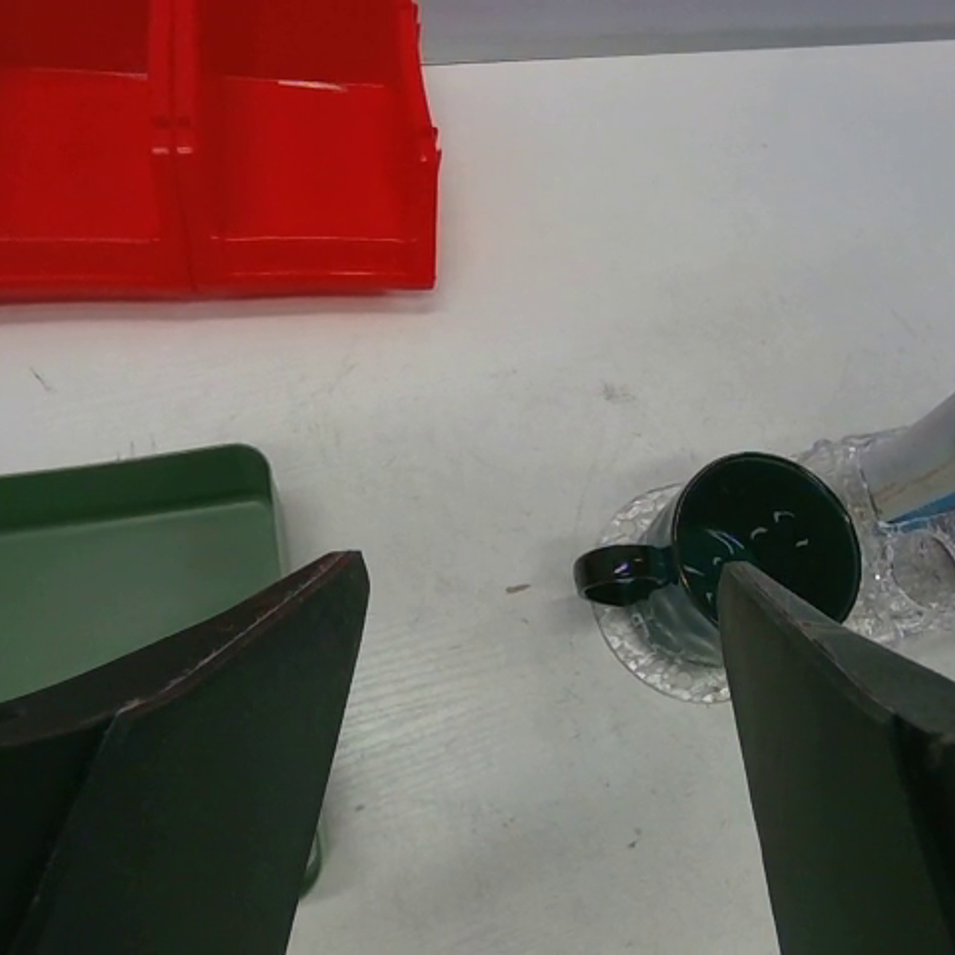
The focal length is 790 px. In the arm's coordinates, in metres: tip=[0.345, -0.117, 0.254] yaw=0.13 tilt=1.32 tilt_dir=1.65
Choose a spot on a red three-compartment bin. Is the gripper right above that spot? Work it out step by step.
Red three-compartment bin: pixel (134, 148)
Going straight down, the gripper lands at: (441, 730)
Gap right in the image: about -0.198 m
Gap up in the image: about 0.304 m
Image right, in the arm's axes = (cos(yaw), sin(yaw)) = (cos(0.13), sin(0.13)) = (0.992, 0.130)
Image up, in the arm's axes = (-sin(yaw), cos(yaw)) = (-0.130, 0.992)
Move = gap right * image right + gap up * image up = -0.198 * (0.992, 0.130) + 0.304 * (-0.130, 0.992) = (-0.236, 0.276) m
Goal = tip + move = (0.345, -0.117) + (-0.236, 0.276) = (0.109, 0.159) m
Distance to move = sqrt((-0.236)^2 + 0.276^2) = 0.363 m
Lined up (within 0.02 m)? 0.363 >= 0.02, so no
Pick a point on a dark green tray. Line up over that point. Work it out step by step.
Dark green tray: pixel (72, 568)
Going straight down, the gripper lands at: (441, 730)
Gap right in the image: about -0.171 m
Gap up in the image: about 0.062 m
Image right, in the arm's axes = (cos(yaw), sin(yaw)) = (cos(0.13), sin(0.13)) = (0.992, 0.130)
Image up, in the arm's axes = (-sin(yaw), cos(yaw)) = (-0.130, 0.992)
Move = gap right * image right + gap up * image up = -0.171 * (0.992, 0.130) + 0.062 * (-0.130, 0.992) = (-0.178, 0.039) m
Goal = tip + move = (0.345, -0.117) + (-0.178, 0.039) = (0.167, -0.078) m
Distance to move = sqrt((-0.178)^2 + 0.039^2) = 0.182 m
Lined up before the move (within 0.02 m)? 0.182 >= 0.02, so no
